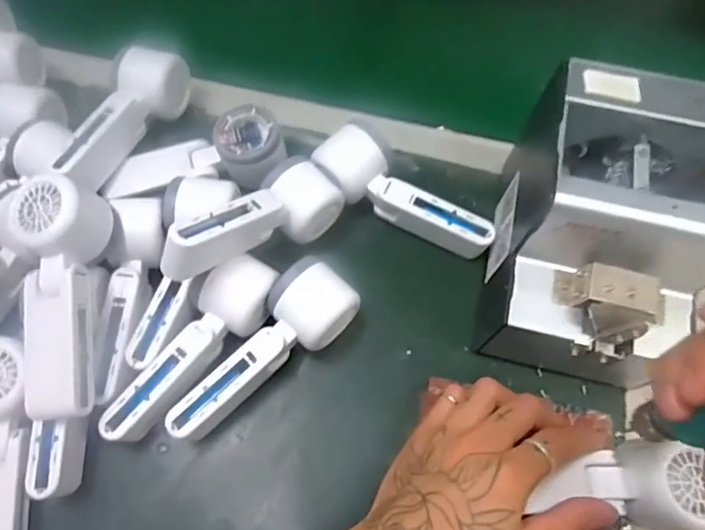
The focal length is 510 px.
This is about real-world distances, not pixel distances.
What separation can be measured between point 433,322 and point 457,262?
0.194 feet

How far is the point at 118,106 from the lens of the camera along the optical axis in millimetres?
430

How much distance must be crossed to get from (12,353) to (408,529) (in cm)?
28.9

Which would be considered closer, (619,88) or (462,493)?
(462,493)

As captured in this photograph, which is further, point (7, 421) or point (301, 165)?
point (301, 165)

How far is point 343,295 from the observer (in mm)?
392

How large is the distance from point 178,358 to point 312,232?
0.145m

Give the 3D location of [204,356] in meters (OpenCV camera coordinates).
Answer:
(-0.111, 0.068, 0.375)

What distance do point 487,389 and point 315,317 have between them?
0.432 ft

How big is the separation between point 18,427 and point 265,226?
0.227 m

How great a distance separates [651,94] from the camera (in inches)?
13.57

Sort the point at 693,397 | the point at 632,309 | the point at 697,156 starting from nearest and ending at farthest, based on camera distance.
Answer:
the point at 693,397 < the point at 632,309 < the point at 697,156

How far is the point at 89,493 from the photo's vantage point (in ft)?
1.164

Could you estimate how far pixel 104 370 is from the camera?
0.363 meters

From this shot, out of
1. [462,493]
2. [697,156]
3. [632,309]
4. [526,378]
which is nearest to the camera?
[462,493]

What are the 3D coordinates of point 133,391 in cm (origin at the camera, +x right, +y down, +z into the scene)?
(-15.6, 9.0, 35.3)

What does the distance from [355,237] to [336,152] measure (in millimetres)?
75

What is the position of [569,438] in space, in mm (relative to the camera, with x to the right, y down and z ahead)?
(130, 104, 310)

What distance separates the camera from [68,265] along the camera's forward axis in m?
0.337

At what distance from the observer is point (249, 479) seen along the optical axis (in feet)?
1.219

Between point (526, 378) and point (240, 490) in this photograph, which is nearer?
point (240, 490)

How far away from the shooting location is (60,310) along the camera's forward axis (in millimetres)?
332

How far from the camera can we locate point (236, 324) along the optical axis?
0.384 meters
